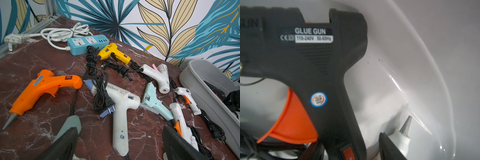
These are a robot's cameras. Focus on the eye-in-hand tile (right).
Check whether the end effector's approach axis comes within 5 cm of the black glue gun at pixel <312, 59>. no
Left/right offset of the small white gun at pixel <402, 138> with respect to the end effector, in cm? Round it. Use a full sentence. The TCP must translate sideways to align with the small white gun at pixel <402, 138>, by 6 cm right.
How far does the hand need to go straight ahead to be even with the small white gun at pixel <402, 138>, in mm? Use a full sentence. Moving straight along its axis, the tool tip reaches the level of the small white gun at pixel <402, 138> after 16 mm.
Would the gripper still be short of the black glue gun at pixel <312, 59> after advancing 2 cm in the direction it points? no
